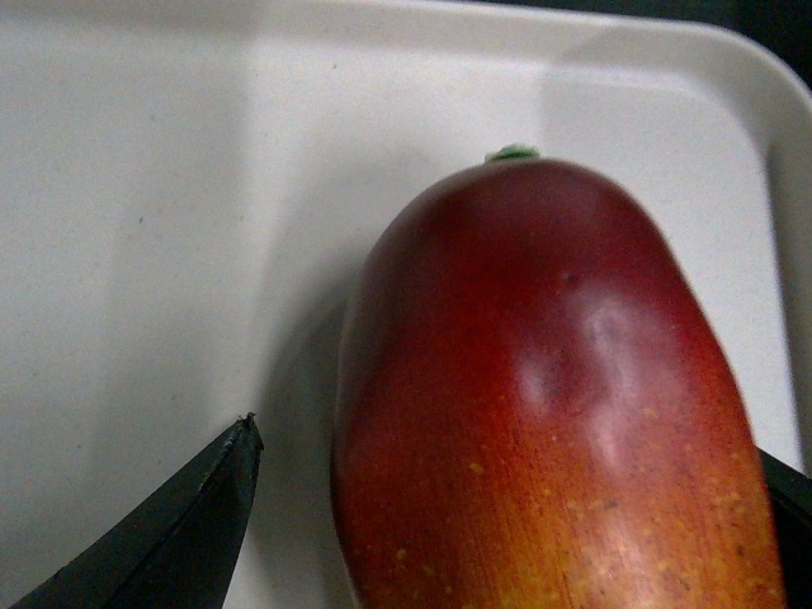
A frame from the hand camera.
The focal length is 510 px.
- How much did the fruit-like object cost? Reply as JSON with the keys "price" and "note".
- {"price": null, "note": "The price can't be told from the photo."}
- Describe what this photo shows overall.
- A shiny, rounded object that looks like a mango, dark red at the top and orange lower down, is seen close up. Dark gripper fingers reach in on either side of it. Behind it is a pale surface with a raised rim and a few small dark specks.
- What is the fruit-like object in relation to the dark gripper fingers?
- It is between the dark gripper fingers.
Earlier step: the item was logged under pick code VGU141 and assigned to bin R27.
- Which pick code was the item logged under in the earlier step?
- The item was logged under pick code VGU141.
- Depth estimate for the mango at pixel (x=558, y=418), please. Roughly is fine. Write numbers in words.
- Six centimetres
